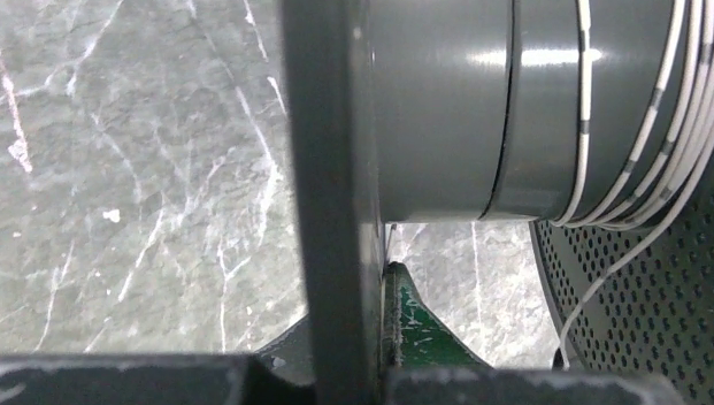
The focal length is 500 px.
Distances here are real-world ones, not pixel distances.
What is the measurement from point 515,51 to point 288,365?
0.201 feet

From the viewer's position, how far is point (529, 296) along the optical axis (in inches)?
24.08

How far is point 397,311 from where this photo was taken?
10.0 cm

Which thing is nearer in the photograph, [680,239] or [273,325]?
[680,239]

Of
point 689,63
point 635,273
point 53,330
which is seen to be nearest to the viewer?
point 689,63

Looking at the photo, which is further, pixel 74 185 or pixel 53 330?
pixel 74 185

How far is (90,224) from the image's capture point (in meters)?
0.41

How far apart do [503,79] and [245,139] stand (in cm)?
43.8

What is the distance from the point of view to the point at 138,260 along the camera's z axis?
42.0 centimetres

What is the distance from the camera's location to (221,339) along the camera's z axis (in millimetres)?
430

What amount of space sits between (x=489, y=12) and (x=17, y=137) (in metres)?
0.43

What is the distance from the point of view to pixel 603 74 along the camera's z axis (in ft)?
0.26

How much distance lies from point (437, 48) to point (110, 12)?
1.584 feet

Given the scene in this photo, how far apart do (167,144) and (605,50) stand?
437 millimetres

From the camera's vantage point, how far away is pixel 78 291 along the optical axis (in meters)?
0.40

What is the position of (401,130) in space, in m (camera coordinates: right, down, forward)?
(0.008, -0.012, 0.086)

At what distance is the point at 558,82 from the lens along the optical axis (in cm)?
8.1

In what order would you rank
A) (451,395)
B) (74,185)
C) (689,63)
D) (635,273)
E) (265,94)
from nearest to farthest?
(451,395), (689,63), (635,273), (74,185), (265,94)

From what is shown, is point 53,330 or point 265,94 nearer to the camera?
point 53,330

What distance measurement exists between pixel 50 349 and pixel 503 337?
443 mm

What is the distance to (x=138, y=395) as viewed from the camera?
34 millimetres

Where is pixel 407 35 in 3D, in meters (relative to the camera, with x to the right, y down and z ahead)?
(0.008, -0.027, 0.081)

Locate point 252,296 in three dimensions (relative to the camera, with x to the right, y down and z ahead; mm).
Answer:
(-92, 84, 453)
